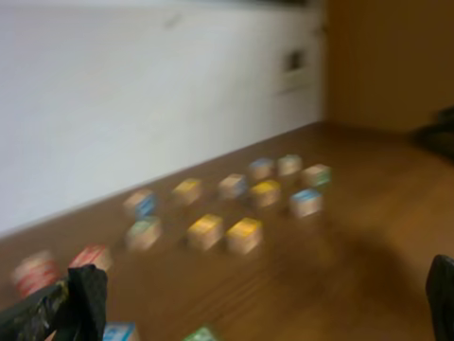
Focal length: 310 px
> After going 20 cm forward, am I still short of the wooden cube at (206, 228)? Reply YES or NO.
YES.
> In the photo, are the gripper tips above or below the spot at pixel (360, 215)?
The gripper tips appear below the spot at pixel (360, 215) in the photo.
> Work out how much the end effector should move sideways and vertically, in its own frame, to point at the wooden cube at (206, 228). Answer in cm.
To center the wooden cube at (206, 228) on the tool axis, the gripper moves 7.5 cm left and 20.3 cm down.
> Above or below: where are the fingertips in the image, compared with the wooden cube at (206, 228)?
The fingertips appear below the wooden cube at (206, 228) in the image.
